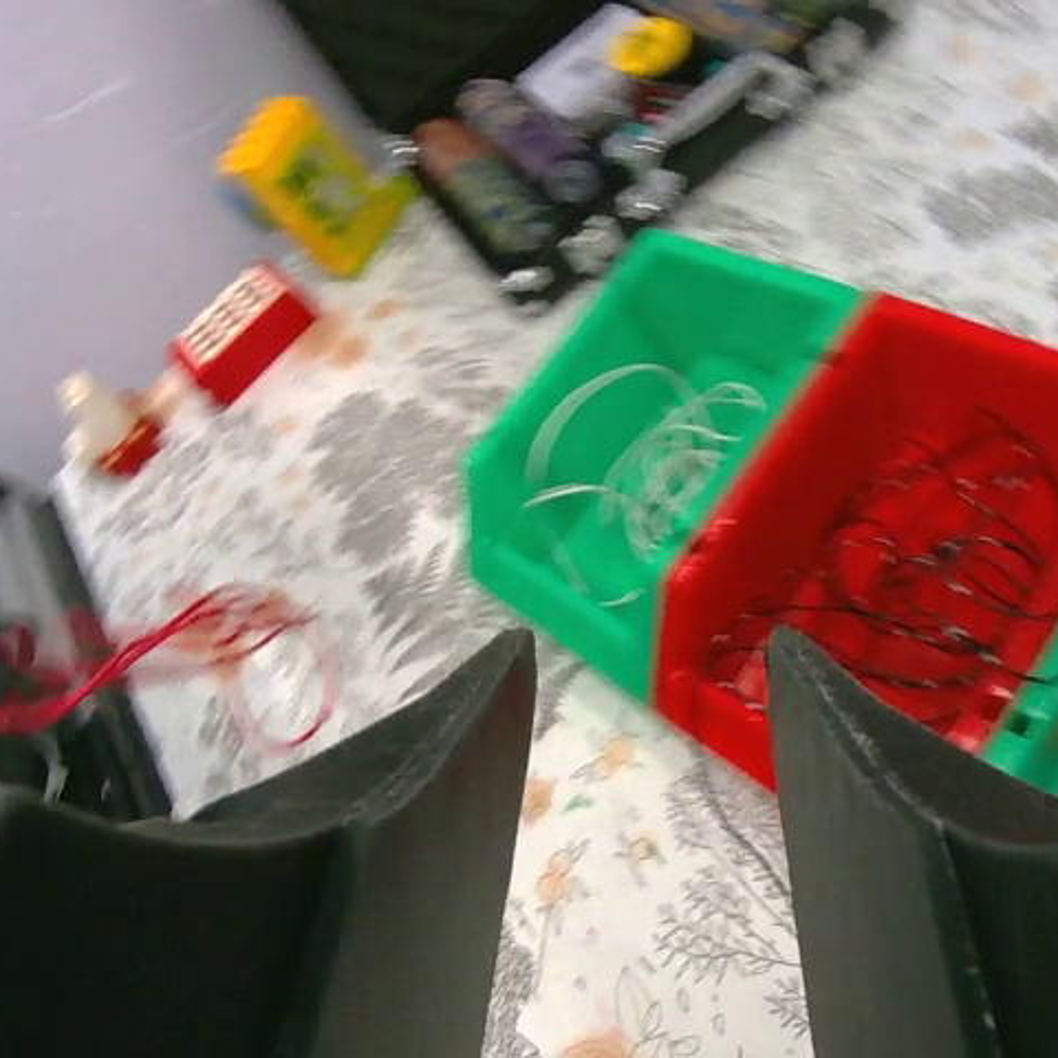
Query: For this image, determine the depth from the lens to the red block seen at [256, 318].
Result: about 23.4in
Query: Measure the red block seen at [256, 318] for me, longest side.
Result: about 3.7in
